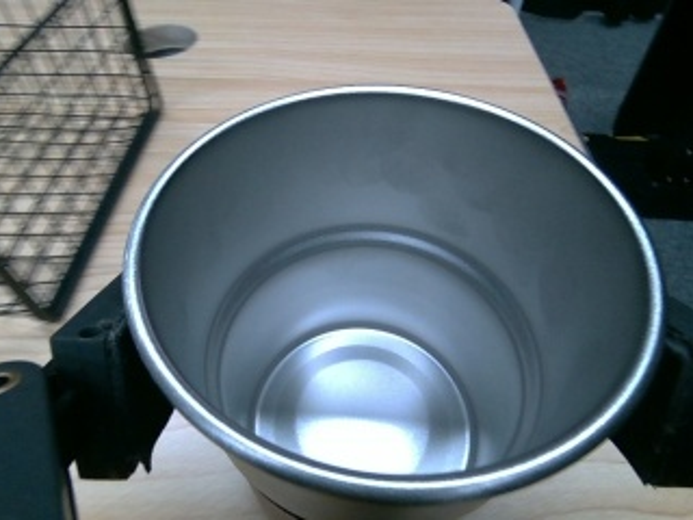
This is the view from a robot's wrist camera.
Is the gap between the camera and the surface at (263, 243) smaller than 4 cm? no
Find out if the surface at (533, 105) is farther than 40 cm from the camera no
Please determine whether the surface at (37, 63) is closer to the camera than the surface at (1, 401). no
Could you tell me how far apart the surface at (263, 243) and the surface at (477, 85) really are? 23.0 cm
